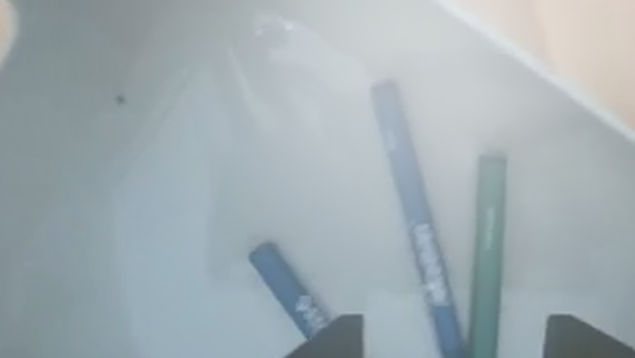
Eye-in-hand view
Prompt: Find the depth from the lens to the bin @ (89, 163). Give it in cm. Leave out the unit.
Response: 18.9

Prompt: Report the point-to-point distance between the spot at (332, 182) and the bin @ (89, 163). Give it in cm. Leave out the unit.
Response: 6.7

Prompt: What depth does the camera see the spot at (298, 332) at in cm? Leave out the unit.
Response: 18.6

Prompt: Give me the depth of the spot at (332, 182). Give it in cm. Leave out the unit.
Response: 18.2

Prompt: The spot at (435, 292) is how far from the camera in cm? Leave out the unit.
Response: 17.6

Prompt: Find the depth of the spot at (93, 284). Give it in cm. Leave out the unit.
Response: 19.1

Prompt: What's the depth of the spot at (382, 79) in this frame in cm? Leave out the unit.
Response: 17.9

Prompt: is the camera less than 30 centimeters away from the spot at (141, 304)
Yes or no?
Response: Yes

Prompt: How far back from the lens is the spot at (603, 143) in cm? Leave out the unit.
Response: 16.8

